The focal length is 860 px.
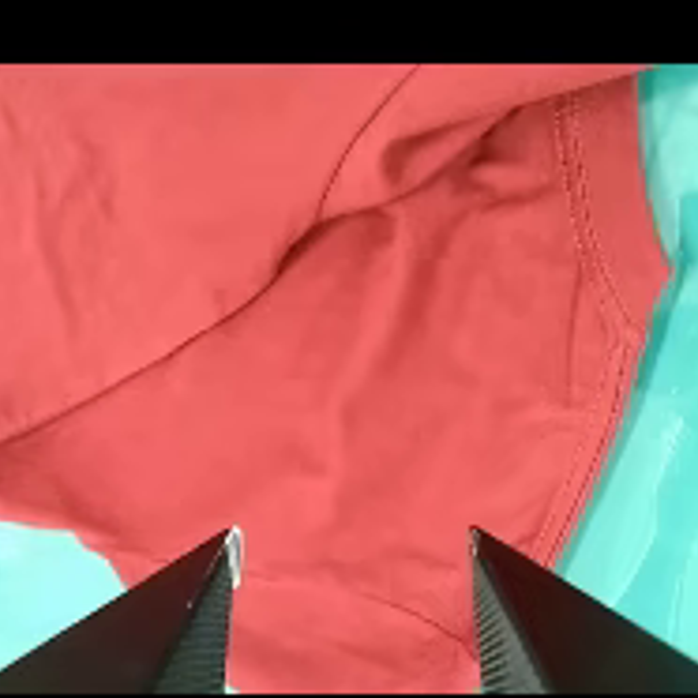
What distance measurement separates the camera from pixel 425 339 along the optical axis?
0.363 meters

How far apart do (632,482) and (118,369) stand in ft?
0.784

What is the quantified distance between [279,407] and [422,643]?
12.5cm

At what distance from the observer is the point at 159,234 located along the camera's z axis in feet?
1.271

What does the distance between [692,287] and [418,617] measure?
0.179 metres

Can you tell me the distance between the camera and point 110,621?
11.9 centimetres

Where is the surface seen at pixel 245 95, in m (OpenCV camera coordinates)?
(-0.042, -0.102, 0.355)

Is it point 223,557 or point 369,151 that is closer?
point 223,557

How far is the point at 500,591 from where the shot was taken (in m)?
0.137

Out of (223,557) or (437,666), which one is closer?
(223,557)

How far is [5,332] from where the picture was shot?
430mm

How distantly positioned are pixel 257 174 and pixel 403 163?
66mm

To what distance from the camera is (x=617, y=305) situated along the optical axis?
339 millimetres

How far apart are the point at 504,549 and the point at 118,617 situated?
2.71 inches

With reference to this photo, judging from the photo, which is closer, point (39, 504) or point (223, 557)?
point (223, 557)

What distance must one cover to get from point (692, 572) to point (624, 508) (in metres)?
0.036

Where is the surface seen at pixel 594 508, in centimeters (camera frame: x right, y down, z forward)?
(10.1, 6.6, 35.7)

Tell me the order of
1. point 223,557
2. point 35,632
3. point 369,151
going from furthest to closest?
point 35,632, point 369,151, point 223,557

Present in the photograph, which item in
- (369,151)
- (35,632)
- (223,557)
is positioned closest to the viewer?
(223,557)

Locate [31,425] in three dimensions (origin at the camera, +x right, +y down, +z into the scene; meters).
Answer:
(-0.163, 0.039, 0.433)

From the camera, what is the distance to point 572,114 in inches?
13.32

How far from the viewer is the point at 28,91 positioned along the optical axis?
400 millimetres

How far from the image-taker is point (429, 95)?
29.6cm
